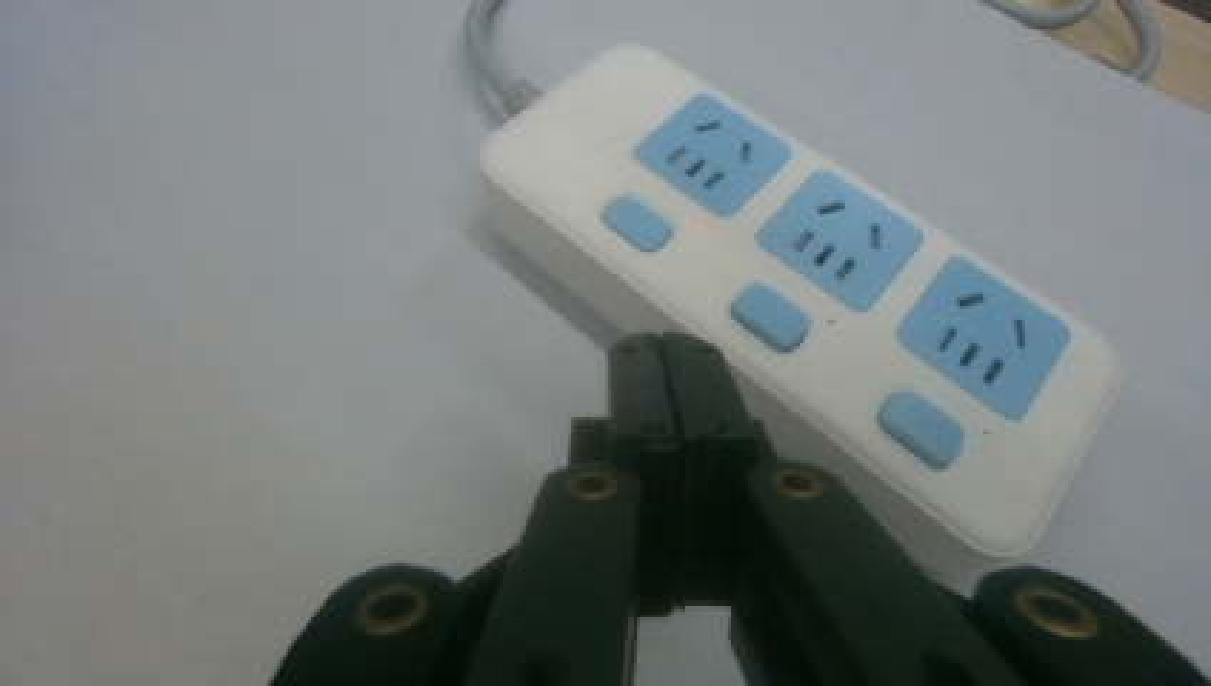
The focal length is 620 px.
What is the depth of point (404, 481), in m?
0.159
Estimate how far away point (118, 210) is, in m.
0.191
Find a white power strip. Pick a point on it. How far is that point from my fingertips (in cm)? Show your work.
Where the fingertips would meet: pixel (653, 390), depth ≈ 11.2 cm
White power strip: pixel (926, 381), depth ≈ 14.5 cm
Ahead = object depth − fingertip depth = 14.5 − 11.2 = 3.3 cm
Right of the fingertips ≈ 6.7 cm
Down from the fingertips ≈ 0.0 cm
Straight-line distance = √(ahead² + right² + down²) = √(3.3² + 6.7² + 0.0²) = 7.5 cm
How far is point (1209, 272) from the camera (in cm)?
20.0
